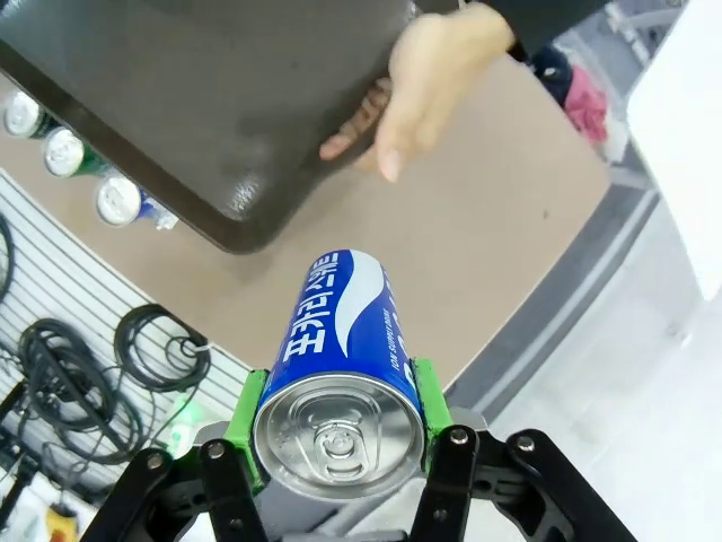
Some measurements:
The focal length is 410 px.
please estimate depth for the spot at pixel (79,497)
About 26.3 in
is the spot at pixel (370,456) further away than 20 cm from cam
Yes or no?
No
